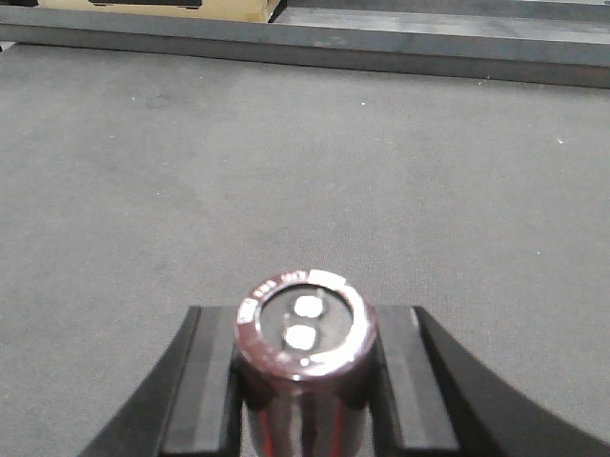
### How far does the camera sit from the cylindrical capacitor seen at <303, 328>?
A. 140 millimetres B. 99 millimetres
B

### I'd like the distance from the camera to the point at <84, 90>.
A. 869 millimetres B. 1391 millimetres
A

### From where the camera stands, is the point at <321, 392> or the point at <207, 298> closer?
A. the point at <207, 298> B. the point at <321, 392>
B

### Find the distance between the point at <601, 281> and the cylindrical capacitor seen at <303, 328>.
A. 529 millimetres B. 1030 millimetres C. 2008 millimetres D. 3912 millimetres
A

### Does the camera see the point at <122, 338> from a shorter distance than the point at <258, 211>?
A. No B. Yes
B

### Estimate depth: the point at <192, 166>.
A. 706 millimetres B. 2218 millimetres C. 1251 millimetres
A

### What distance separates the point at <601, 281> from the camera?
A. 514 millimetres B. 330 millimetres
A

